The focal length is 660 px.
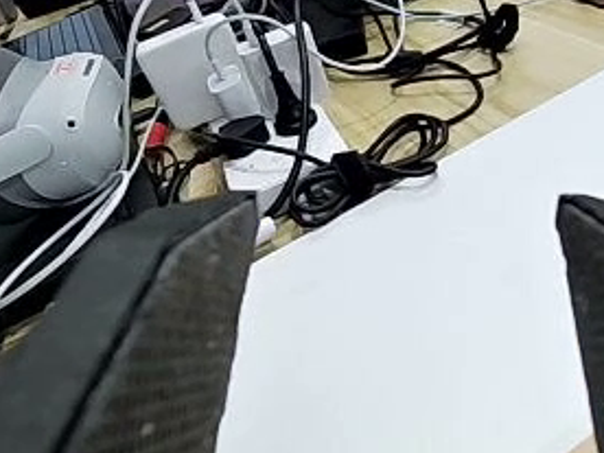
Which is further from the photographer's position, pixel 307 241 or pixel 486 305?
pixel 307 241

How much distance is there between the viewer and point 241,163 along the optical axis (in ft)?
1.660

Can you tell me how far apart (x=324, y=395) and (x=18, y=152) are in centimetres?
27.4

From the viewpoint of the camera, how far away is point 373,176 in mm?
444

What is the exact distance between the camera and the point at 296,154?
46.2 cm

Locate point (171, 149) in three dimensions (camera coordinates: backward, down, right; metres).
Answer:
(-0.577, -0.065, -0.107)

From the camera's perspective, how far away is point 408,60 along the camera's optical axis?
59.3 cm

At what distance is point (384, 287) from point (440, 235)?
0.051 meters

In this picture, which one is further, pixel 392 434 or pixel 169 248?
pixel 392 434

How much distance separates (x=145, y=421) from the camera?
6.9 cm

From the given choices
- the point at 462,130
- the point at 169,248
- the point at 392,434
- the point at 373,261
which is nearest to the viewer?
the point at 169,248

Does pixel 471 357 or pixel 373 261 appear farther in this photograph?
pixel 373 261

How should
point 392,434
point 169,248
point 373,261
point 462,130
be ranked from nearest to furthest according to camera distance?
point 169,248, point 392,434, point 373,261, point 462,130

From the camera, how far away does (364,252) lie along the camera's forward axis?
1.338 feet

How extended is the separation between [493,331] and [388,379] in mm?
58

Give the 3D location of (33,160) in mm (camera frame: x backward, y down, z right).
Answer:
(-477, -45, -175)

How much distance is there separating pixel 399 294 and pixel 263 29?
257mm

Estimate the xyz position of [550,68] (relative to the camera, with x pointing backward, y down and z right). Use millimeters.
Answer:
(-515, -130, 203)

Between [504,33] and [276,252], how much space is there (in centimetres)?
29.6

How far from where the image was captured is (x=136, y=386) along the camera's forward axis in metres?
0.067

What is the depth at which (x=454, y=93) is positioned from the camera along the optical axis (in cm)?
53.8

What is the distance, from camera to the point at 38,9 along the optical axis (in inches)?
47.42

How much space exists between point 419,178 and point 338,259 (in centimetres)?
8.1
